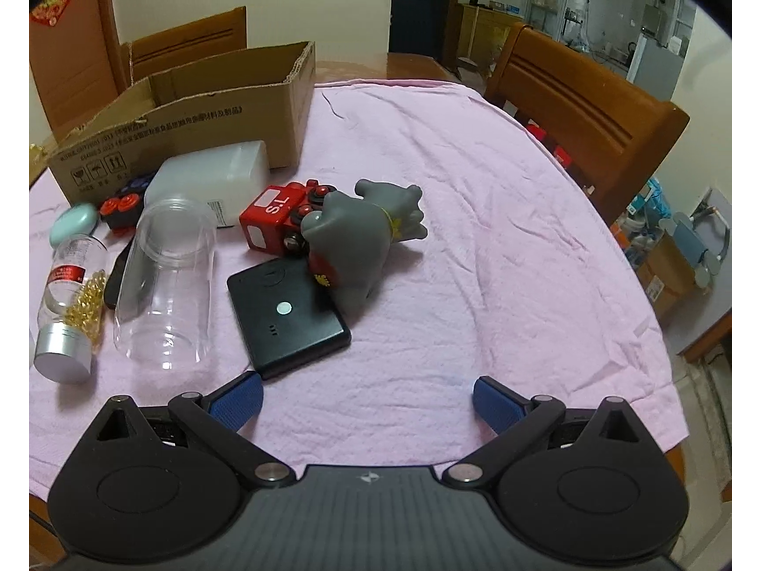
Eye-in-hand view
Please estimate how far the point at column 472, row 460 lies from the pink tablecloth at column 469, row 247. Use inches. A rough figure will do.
7 in.
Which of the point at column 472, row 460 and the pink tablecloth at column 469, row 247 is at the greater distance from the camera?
The pink tablecloth at column 469, row 247.
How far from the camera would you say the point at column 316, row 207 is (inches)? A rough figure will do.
7 in.
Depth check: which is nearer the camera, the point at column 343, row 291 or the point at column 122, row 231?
The point at column 343, row 291.
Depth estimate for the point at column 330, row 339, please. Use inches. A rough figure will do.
6 in.
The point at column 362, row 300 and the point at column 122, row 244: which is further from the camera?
The point at column 122, row 244.
